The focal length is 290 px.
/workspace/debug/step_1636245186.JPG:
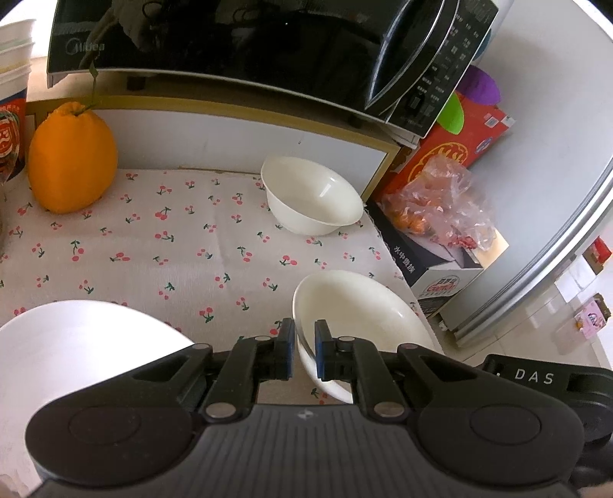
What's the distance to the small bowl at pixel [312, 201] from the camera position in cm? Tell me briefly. Estimated at 33.4 cm.
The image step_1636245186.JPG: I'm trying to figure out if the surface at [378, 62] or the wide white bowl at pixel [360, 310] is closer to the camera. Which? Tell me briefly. The wide white bowl at pixel [360, 310] is closer.
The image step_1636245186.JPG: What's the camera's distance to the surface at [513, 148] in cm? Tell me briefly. Depth: 53.7 cm.
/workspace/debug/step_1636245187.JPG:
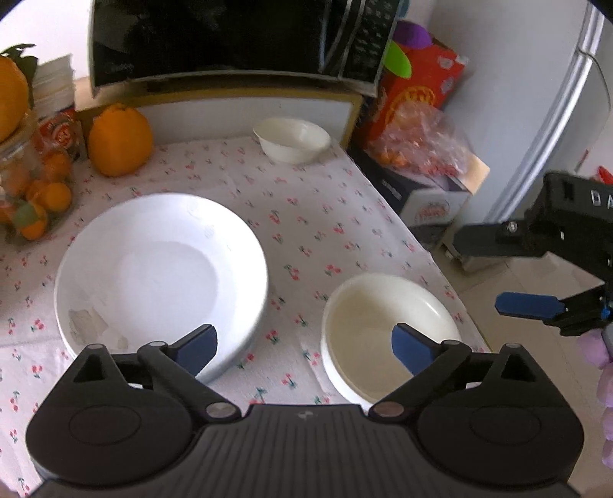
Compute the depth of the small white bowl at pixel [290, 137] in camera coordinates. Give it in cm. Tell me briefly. 43.3 cm, roughly.
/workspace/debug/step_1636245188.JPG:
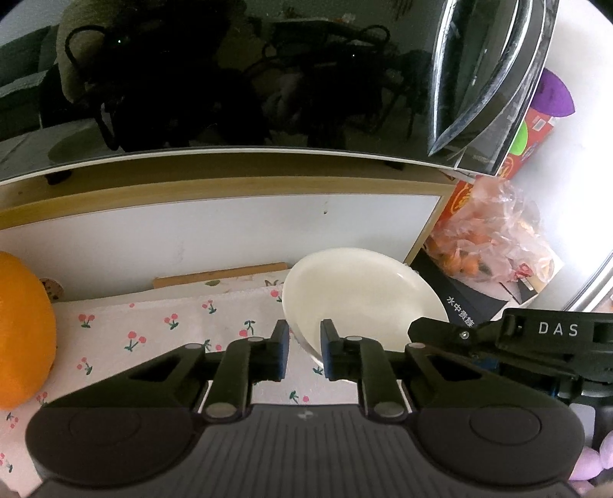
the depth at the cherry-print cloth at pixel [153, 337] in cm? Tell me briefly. Maybe 17.6 cm.
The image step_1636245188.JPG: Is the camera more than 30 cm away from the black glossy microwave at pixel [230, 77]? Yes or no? No
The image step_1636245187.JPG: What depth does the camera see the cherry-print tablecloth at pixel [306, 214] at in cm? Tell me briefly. About 34.5 cm.
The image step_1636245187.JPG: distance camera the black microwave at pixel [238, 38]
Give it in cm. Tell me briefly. The black microwave at pixel [238, 38] sits about 29.7 cm away.
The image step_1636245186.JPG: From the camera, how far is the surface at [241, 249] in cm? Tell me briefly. Its depth is about 25.7 cm.
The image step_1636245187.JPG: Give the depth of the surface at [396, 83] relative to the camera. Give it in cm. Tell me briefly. I'd estimate 55.1 cm.
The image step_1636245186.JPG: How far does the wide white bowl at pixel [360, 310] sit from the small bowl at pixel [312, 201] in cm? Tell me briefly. Close to 16.6 cm.
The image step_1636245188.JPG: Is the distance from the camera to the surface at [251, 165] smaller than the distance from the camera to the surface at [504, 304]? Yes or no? Yes
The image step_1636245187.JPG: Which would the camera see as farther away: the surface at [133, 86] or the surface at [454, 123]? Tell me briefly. The more distant is the surface at [454, 123].
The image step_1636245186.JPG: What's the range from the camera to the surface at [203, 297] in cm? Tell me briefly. 21.0 cm or so.
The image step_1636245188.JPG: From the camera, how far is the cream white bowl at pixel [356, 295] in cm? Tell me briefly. About 21.1 cm from the camera.
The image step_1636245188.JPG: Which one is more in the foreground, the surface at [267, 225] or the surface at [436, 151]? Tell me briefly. Going with the surface at [436, 151].
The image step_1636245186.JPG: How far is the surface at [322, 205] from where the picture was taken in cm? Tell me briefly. I'd say 33.2 cm.
